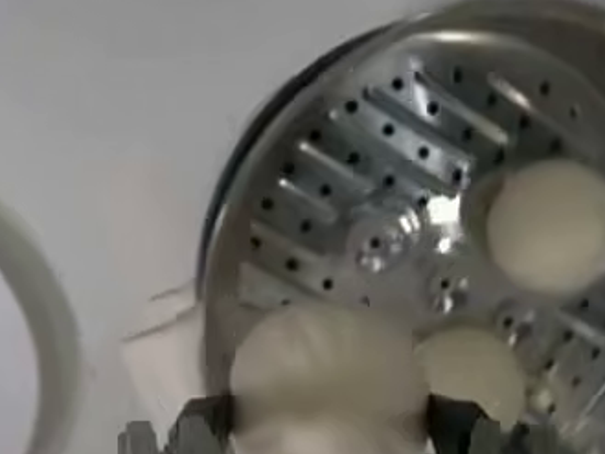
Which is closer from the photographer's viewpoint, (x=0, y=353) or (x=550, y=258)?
(x=550, y=258)

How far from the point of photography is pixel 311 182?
342mm

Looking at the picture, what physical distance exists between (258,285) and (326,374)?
0.429 feet

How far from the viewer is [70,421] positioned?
486mm

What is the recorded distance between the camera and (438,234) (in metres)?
0.360

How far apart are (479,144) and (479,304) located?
9.8cm

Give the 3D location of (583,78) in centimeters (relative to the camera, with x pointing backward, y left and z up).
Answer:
(-35.3, -16.3, 8.6)

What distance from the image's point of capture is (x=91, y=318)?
18.70 inches

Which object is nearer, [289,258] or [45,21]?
[289,258]

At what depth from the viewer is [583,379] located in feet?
1.286

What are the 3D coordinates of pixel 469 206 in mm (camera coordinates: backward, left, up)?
(-360, -100, 12)

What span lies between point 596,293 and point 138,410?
36.2 cm

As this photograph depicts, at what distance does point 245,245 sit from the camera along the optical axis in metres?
0.341

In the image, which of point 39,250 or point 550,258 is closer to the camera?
point 550,258

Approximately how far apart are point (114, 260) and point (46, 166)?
0.281ft

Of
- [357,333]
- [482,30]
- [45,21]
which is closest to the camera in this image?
[357,333]

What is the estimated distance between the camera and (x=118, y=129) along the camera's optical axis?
454 millimetres

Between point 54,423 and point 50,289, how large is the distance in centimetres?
11.5

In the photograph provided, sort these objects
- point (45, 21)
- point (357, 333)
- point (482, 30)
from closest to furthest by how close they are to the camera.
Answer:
point (357, 333) → point (482, 30) → point (45, 21)

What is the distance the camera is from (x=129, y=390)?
491mm

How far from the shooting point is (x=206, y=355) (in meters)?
0.286

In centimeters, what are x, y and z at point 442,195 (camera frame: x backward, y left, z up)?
(-35.7, -8.2, 1.8)

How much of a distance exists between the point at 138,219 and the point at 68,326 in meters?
0.103
